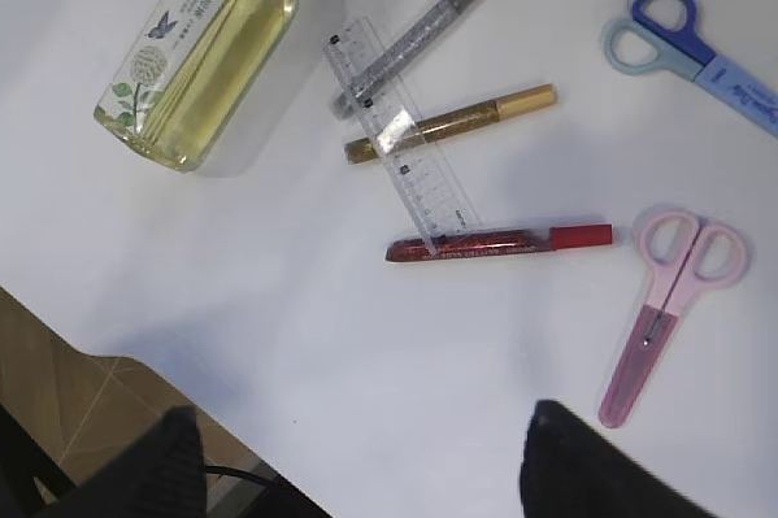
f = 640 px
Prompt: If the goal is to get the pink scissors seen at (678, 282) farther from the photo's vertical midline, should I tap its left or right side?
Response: left

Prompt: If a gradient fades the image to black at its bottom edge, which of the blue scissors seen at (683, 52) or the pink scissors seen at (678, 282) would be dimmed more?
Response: the pink scissors

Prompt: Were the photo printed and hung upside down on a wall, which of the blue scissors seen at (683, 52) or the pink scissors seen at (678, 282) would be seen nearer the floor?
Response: the blue scissors

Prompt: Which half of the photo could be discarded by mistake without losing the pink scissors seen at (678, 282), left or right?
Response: left

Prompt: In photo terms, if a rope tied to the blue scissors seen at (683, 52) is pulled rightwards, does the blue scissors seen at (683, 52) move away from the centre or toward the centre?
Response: away from the centre

